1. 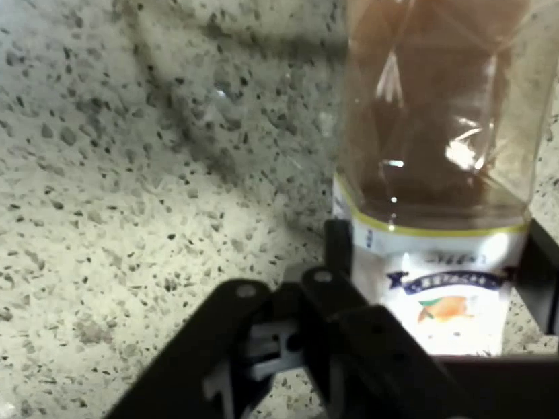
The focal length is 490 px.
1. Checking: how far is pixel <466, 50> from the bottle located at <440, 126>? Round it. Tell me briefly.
Straight-line distance, pixel <466, 50> to the bottle located at <440, 126>: 2 cm.
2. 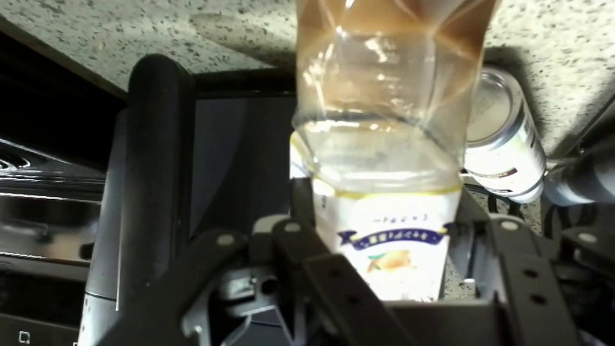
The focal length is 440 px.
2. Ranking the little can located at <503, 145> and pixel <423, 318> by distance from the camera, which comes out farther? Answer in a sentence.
Between the little can located at <503, 145> and pixel <423, 318>, the more distant from the lens is the little can located at <503, 145>.
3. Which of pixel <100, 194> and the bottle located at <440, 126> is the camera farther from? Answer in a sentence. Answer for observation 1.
Ranking pixel <100, 194> and the bottle located at <440, 126> by depth, the farther comes out as pixel <100, 194>.
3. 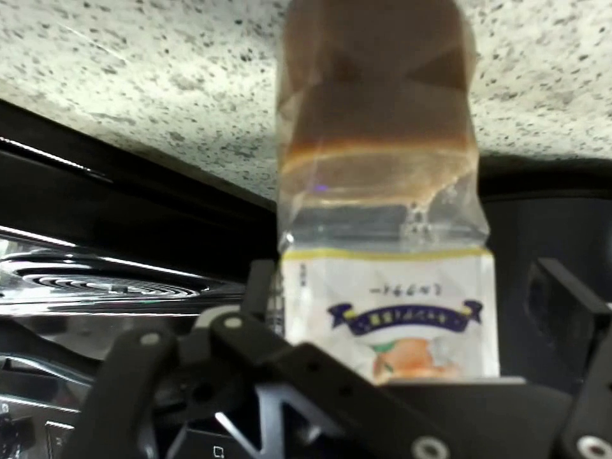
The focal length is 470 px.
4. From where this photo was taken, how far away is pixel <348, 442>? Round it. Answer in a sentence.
Seen from the camera, pixel <348, 442> lies at a depth of 8 cm.
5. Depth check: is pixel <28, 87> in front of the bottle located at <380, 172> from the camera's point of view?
no
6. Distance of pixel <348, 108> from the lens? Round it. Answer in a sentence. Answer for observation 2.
The photo places pixel <348, 108> at a depth of 15 cm.
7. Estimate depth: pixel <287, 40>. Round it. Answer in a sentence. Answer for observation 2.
In camera coordinates, pixel <287, 40> has a depth of 25 cm.
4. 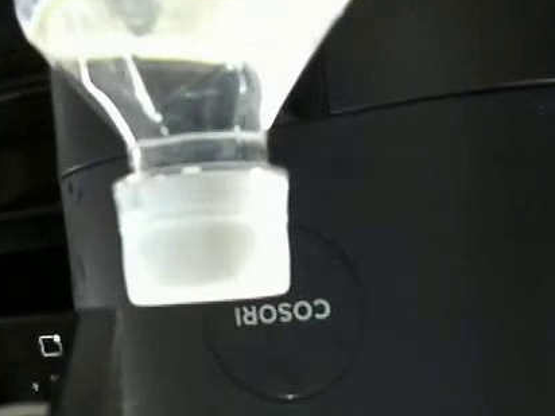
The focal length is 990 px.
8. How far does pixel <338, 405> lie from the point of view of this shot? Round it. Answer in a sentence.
From the look of it, pixel <338, 405> is 32 cm from the camera.
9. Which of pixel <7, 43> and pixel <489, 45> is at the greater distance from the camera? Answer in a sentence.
Between pixel <7, 43> and pixel <489, 45>, the object deeper in the scene is pixel <7, 43>.
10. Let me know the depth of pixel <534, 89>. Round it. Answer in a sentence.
Seen from the camera, pixel <534, 89> lies at a depth of 31 cm.
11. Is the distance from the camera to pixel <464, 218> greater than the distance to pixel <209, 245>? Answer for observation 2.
yes
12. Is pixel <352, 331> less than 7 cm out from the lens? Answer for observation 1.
no
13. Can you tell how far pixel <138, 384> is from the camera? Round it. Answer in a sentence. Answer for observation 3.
The z-distance from the camera to pixel <138, 384> is 9 cm.
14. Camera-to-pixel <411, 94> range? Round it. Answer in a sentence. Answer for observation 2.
The distance between the lens and pixel <411, 94> is 14 cm.
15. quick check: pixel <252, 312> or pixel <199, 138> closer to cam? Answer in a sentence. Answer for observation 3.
Between pixel <199, 138> and pixel <252, 312>, the nearer to the camera turns out to be pixel <252, 312>.
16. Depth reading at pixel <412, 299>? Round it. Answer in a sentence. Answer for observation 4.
Looking through the camera, pixel <412, 299> is about 31 cm away.
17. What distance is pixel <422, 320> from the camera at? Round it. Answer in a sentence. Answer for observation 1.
The scene depth at pixel <422, 320> is 16 cm.
